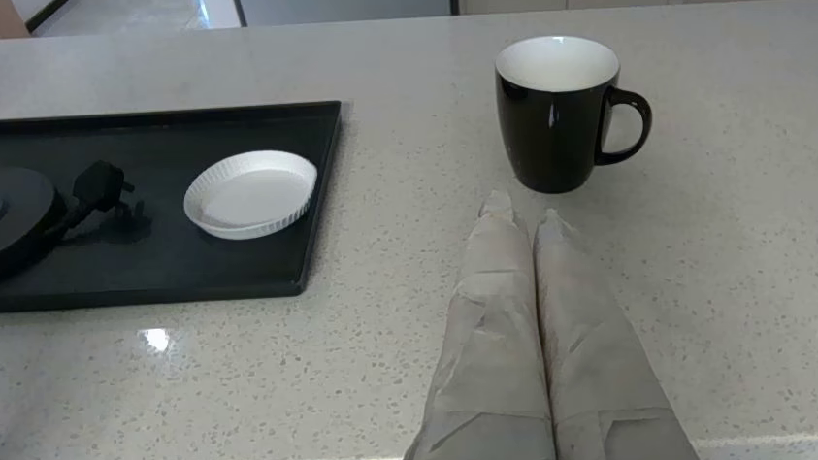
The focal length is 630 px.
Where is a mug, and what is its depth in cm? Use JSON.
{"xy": [561, 113], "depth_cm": 42.5}
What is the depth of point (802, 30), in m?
0.680
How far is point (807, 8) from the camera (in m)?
0.722
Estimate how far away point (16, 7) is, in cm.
286.8
